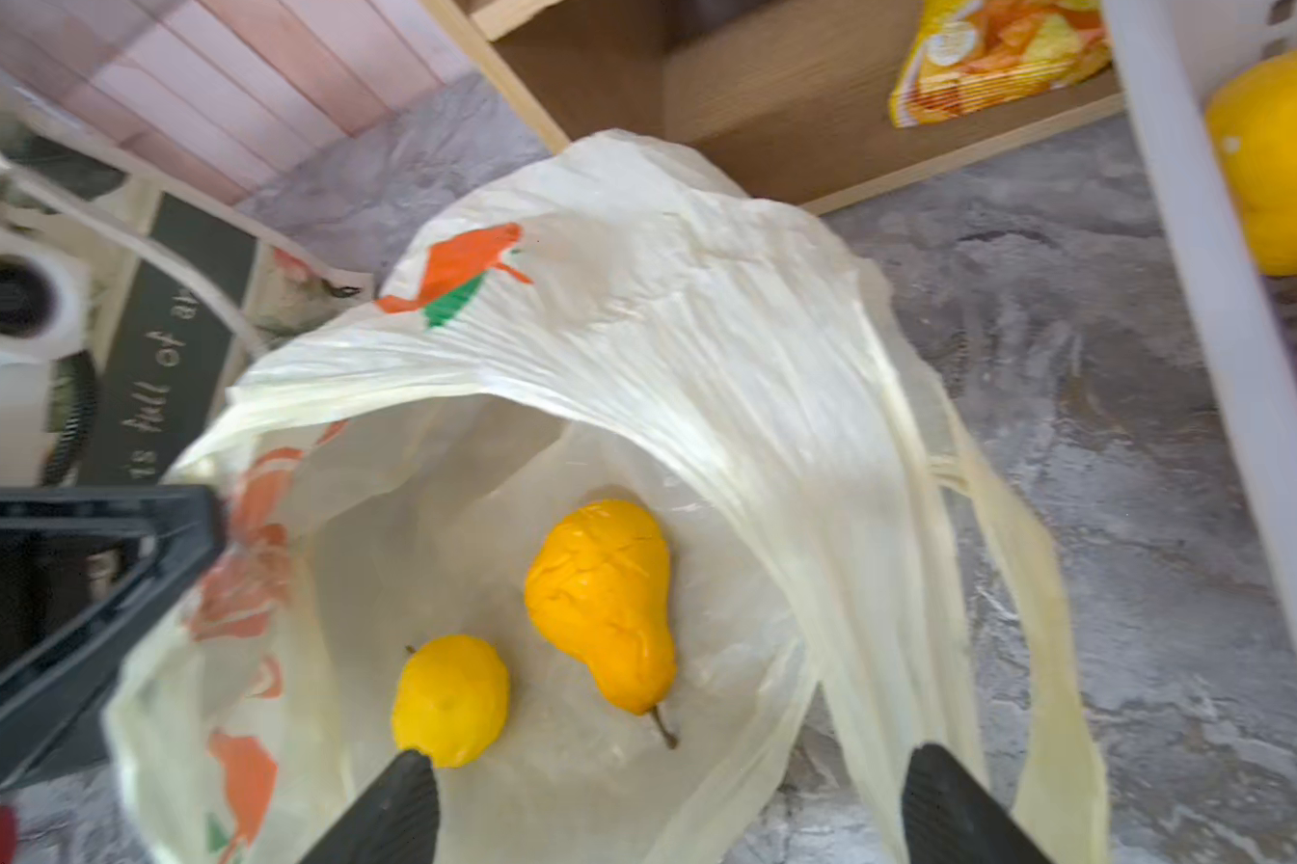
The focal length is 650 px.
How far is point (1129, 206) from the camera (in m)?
0.27
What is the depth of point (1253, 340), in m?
0.15
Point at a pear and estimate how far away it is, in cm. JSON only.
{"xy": [601, 598], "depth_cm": 26.6}
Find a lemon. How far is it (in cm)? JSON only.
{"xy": [451, 698], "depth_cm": 30.4}
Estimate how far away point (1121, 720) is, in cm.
21.6
